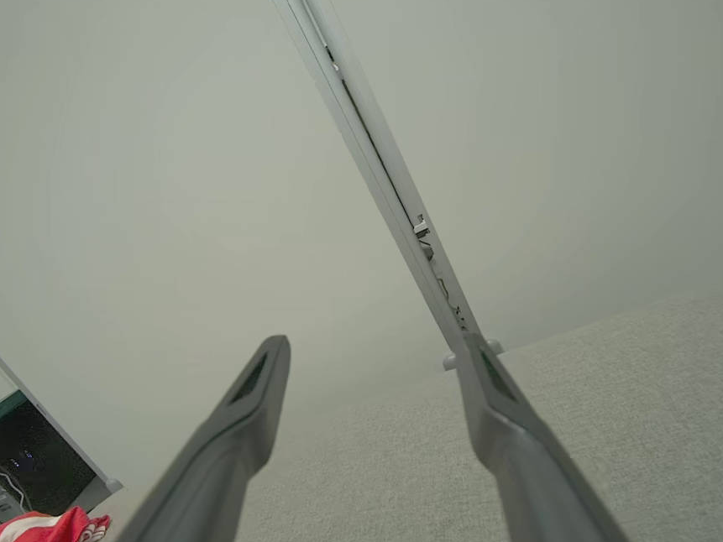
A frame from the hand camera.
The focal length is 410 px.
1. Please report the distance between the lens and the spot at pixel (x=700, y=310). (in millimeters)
about 374mm
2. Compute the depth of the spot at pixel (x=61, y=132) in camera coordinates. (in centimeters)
about 67.1cm
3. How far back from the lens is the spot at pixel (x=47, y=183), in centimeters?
about 70.5cm
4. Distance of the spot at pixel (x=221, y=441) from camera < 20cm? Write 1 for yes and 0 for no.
1
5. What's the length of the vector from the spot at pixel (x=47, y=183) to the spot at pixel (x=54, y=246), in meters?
about 0.116m
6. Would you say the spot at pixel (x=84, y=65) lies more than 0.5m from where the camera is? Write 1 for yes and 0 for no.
1
